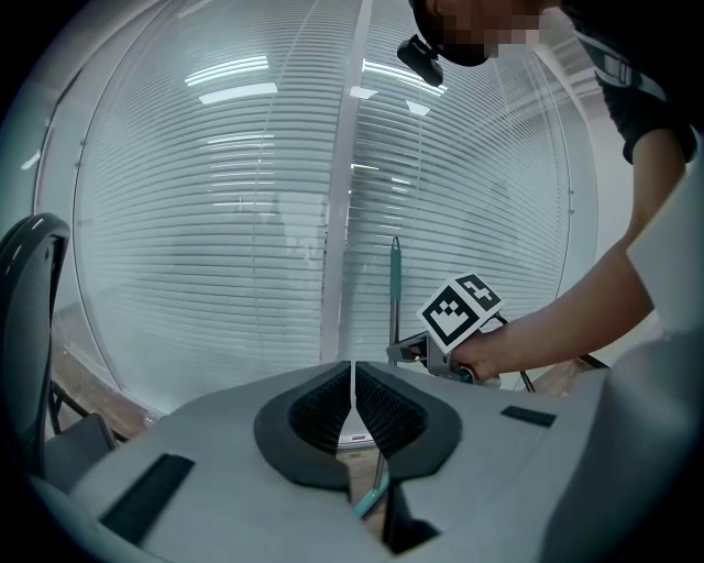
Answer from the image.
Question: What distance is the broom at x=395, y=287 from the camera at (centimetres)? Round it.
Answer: 31 cm

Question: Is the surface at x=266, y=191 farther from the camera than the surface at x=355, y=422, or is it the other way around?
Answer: the surface at x=355, y=422

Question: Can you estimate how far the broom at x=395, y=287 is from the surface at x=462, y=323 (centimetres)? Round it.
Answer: 16 cm

